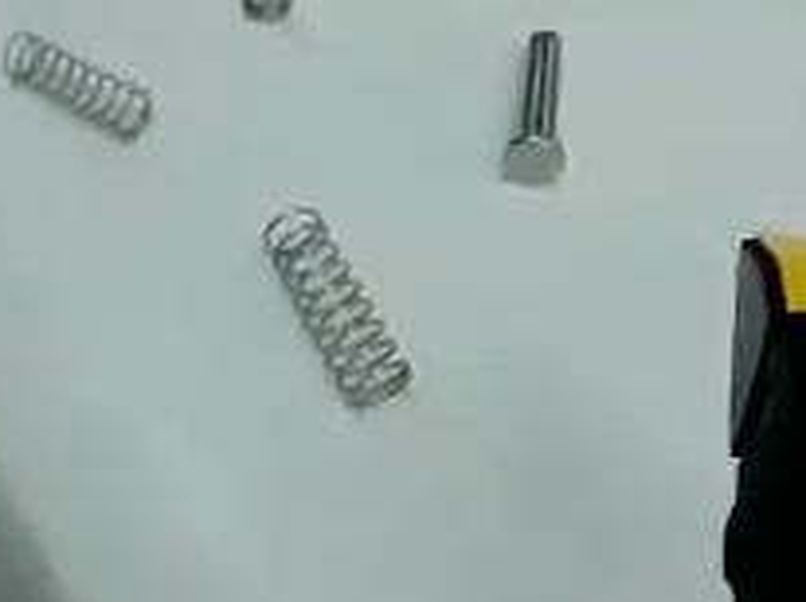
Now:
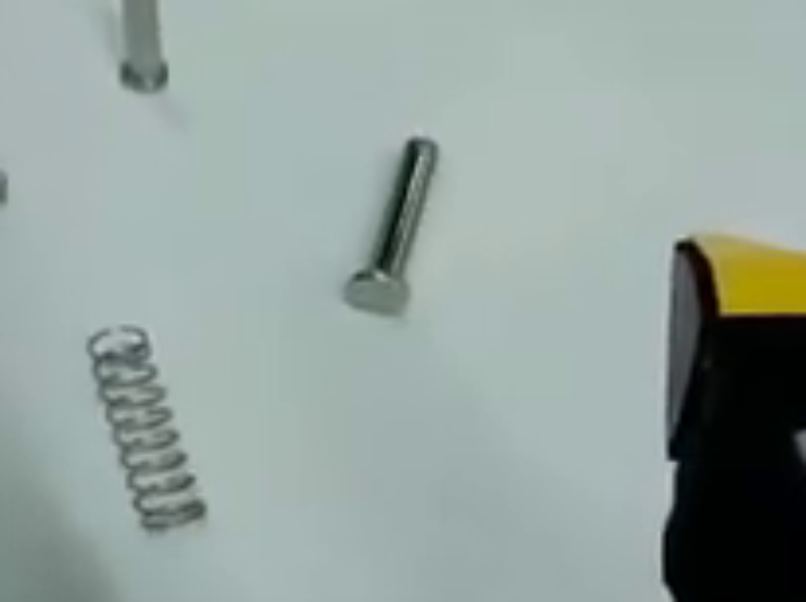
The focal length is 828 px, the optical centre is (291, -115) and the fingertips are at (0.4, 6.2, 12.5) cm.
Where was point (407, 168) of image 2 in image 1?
[536, 58]
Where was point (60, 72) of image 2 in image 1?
[183, 9]
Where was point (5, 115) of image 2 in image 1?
[138, 47]
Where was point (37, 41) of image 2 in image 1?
out of view
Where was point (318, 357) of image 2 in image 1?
[486, 225]
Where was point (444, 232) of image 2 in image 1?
[573, 117]
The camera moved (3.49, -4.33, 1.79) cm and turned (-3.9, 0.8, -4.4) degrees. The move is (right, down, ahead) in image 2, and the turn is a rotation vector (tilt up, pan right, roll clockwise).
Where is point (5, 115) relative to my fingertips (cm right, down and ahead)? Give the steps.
Same point in image 1: (138, 47)
Lens distortion: too large to triangulate
Estimated depth ≈ 25.5 cm
Right of the camera ≈ -9.5 cm
Down from the camera ≈ 7.6 cm
Offset = (right, down, depth) − fingertips = (-9.5, 7.6, 25.5) − (0.4, 6.2, 12.5) = (-9.9, 1.4, 13.0) cm
Would the fingertips close on that exact spot? no
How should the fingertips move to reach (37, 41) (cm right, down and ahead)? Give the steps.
Same point in image 1: out of view, so can't triangulate
Estimated depth ≈ 28.8 cm
Right of the camera ≈ -9.3 cm
Down from the camera ≈ 5.7 cm
Offset = (right, down, depth) − fingertips = (-9.3, 5.7, 28.8) − (0.4, 6.2, 12.5) = (-9.7, -0.5, 16.3) cm
Would the fingertips close on that exact spot? no
